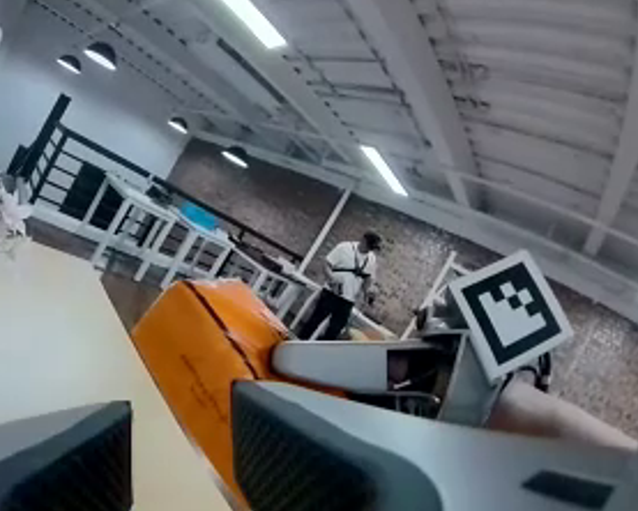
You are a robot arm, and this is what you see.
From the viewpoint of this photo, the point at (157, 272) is 3.58 meters away.
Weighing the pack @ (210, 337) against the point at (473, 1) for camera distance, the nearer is the pack @ (210, 337).
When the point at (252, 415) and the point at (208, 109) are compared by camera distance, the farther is the point at (208, 109).
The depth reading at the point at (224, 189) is 4.69 meters.
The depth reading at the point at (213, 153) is 4.67 meters.
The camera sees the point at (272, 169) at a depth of 4.83 meters.
